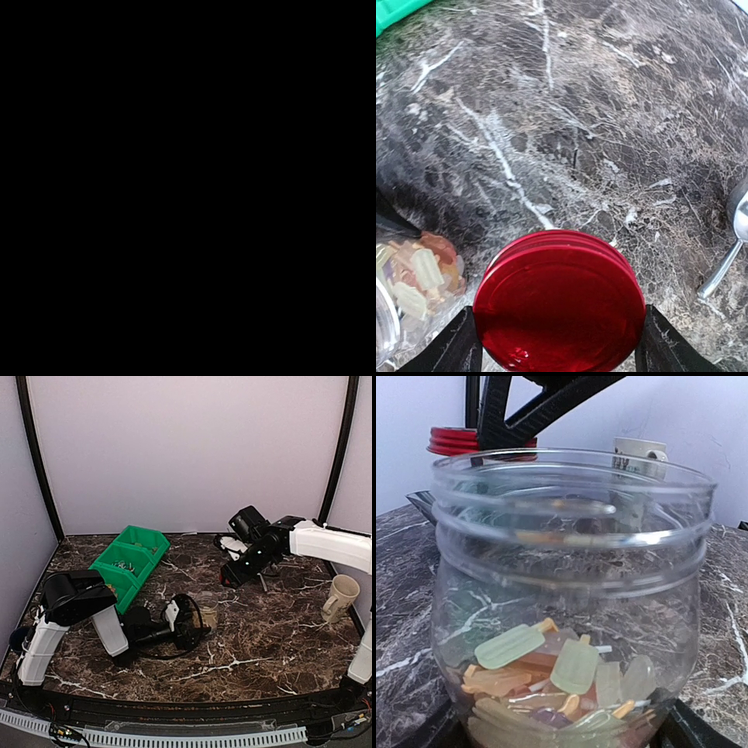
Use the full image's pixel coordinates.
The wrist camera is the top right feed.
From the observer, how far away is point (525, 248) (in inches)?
3.24

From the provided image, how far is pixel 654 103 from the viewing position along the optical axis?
0.759 ft

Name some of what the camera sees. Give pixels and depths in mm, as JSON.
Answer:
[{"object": "red lid", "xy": [560, 302], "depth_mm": 81}]

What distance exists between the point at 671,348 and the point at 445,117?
236 mm

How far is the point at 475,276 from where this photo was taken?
0.212 m

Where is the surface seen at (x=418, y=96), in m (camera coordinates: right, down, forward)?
(-0.137, -0.086, 0.220)

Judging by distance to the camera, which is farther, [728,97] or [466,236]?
[728,97]

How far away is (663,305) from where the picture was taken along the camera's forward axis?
0.719 ft

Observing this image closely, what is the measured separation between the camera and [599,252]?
80 millimetres

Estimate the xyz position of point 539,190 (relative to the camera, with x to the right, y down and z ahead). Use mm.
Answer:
(-18, 4, 220)

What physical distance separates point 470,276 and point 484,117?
0.140 metres

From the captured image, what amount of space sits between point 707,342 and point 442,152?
1.062 ft

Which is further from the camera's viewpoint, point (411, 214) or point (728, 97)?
point (728, 97)

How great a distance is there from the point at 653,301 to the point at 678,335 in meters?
0.168

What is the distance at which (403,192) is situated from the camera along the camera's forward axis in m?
0.214

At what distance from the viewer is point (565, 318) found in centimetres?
8.1

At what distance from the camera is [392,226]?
0.524ft
